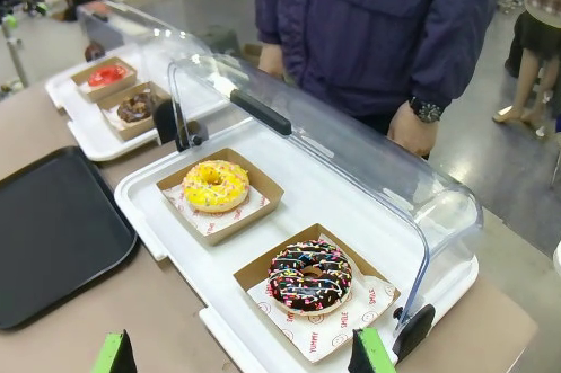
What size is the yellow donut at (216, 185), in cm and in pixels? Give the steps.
True span ≈ 9.1 cm
Opposite edges: (183, 186), (248, 186)
Span in pixels = 248 - 183 = 65 px
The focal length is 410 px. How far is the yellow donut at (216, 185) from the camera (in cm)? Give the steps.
Distance = focal length · true span / span in pixels = 410 · 9.1 / 65 = 57.4 cm
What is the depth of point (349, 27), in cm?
69.0
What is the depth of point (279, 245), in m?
0.477
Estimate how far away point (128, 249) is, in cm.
53.3
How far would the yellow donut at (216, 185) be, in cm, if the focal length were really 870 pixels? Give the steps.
Distance = focal length · true span / span in pixels = 870 · 9.1 / 65 = 121.8 cm
